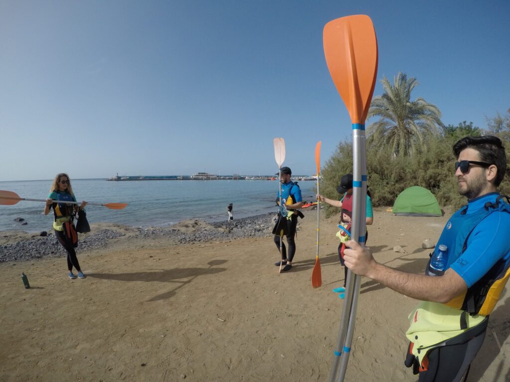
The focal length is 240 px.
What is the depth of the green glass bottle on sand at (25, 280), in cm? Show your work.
Edges: (22, 272), (28, 288)
Real size ~ 38.2 cm
Size in the image = sqrt((28 - 22)**2 + (288 - 272)**2) = 17 px
Distance = focal length * real size / size in the image = 240 * 38.2 / 17 = 539.3 cm
